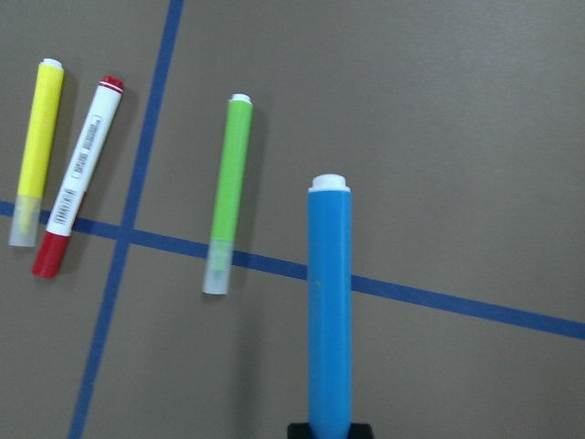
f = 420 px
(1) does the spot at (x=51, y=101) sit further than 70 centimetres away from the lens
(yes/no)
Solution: no
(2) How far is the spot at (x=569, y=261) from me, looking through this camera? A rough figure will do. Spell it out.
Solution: twenty-six centimetres
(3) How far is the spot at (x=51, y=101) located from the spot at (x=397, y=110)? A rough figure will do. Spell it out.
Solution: twenty-four centimetres
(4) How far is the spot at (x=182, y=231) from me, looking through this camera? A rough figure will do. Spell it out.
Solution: twenty-nine centimetres
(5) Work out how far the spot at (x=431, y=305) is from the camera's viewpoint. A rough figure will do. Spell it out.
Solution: twenty-seven centimetres
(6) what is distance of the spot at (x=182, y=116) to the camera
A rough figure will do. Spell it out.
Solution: twenty-nine centimetres
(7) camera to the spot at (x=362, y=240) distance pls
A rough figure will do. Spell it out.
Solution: twenty-seven centimetres
